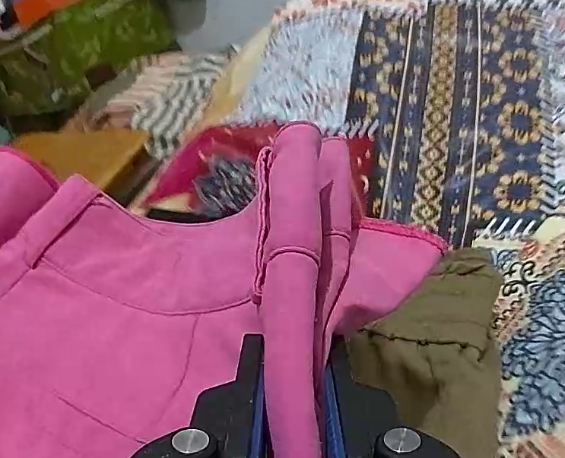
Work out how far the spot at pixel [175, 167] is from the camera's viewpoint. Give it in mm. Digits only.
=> 457
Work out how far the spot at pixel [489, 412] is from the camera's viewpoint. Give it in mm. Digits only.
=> 187
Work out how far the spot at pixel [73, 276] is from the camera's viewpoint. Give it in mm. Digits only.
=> 193
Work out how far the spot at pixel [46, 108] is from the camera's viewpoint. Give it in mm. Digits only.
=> 1380
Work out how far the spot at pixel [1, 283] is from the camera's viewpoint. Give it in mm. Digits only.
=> 193
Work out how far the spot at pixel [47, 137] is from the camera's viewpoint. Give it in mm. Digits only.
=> 707
